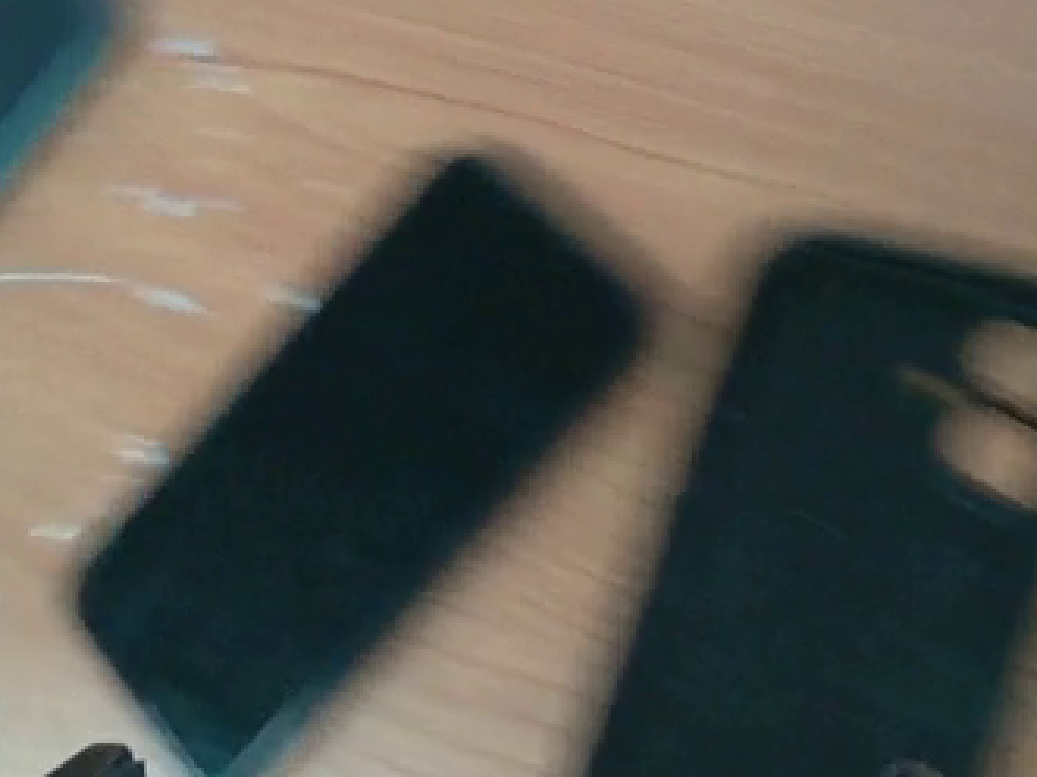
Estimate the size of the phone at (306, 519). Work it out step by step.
Actual size ≈ 14.3 cm
Endpoints: (142, 704), (565, 229)
Size in the image = √((565 - 142)² + (704 - 229)²) = 636 px
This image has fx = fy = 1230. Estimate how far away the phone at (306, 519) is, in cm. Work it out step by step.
Distance from the camera = focal length × actual size / size in the image = 1230 × 14.3 / 636 = 27.7 cm
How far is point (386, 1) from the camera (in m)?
0.301
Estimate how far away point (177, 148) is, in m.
0.313
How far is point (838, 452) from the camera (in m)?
0.242
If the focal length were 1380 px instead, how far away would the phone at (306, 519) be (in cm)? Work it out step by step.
Distance from the camera = focal length × actual size / size in the image = 1380 × 14.3 / 636 = 31.0 cm
